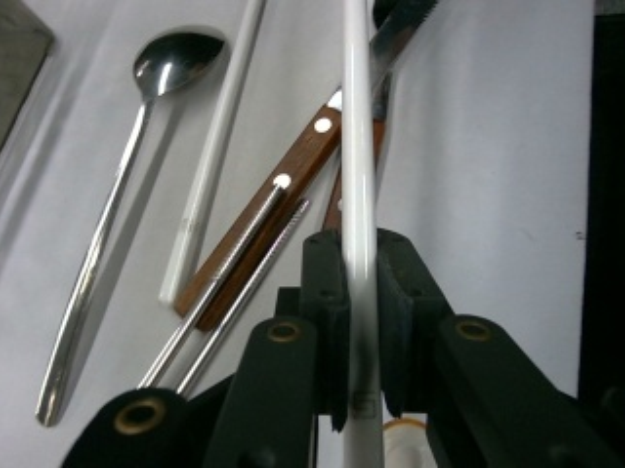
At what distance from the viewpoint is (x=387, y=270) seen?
0.279 ft

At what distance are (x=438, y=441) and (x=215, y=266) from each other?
0.340 ft

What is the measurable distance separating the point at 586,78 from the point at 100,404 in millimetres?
223

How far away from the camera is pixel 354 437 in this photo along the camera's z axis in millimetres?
80

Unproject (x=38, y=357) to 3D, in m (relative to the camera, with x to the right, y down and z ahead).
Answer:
(-0.108, 0.049, 0.167)

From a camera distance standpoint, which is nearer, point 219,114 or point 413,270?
point 413,270

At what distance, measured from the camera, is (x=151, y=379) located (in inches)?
6.12

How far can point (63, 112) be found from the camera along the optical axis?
20.1cm

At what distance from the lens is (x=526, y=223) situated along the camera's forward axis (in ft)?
0.493

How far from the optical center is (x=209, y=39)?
0.191 meters

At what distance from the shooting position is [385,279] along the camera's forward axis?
0.084 metres

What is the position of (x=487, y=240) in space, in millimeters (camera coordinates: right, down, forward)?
(63, 2, 151)

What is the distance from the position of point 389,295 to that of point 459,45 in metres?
0.140

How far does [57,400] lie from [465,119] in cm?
19.0

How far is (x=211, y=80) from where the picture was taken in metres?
0.192

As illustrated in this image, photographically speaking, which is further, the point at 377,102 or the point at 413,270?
the point at 377,102

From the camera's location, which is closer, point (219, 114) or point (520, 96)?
point (520, 96)
